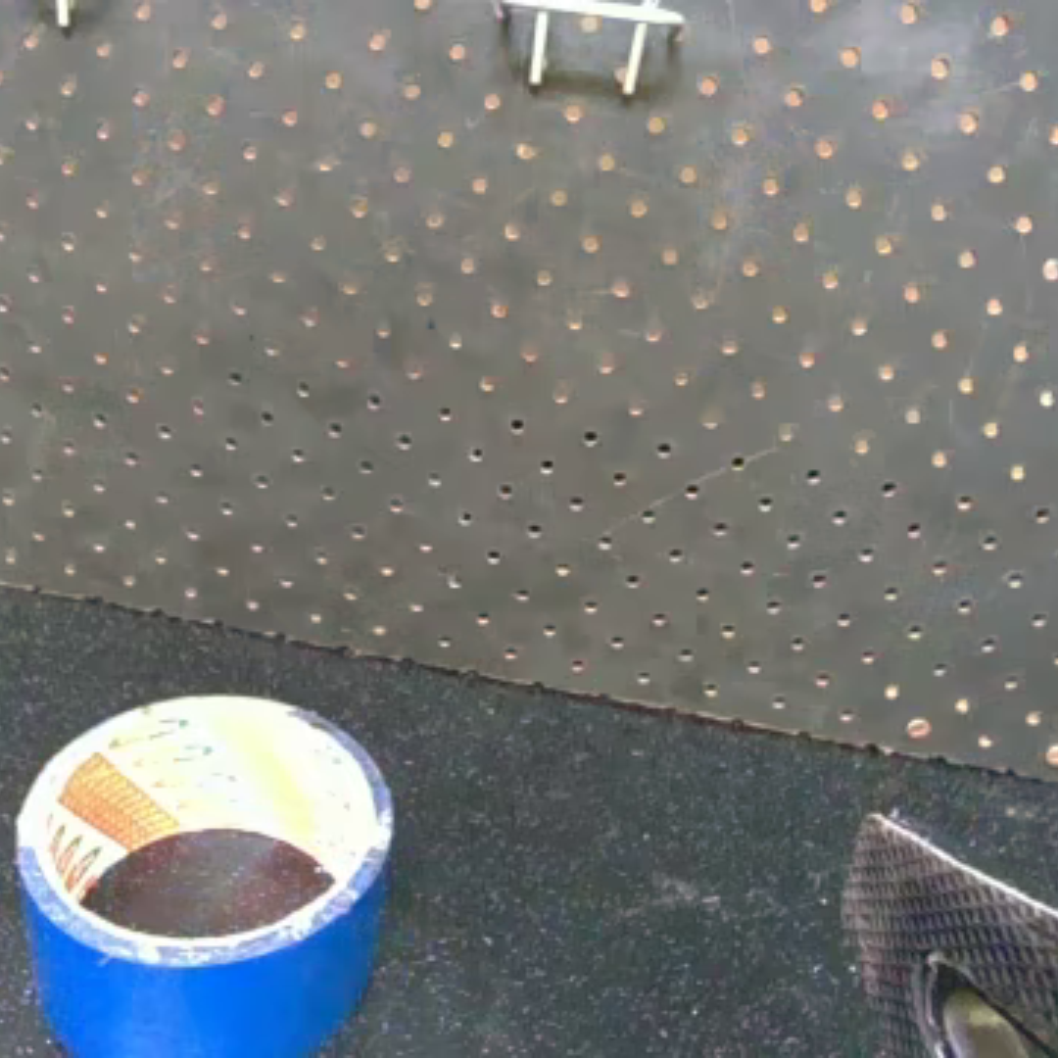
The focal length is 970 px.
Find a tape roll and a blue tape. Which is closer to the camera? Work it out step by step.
Tape roll: pixel (201, 780), depth ≈ 27.5 cm
Blue tape: pixel (151, 1000), depth ≈ 20.5 cm
Compare the depths: 20.5 < 27.5
Closer to the camera: blue tape
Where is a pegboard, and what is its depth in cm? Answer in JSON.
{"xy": [762, 395], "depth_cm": 31.9}
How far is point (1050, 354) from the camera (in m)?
0.302
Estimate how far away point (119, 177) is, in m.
0.326
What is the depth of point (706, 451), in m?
0.330
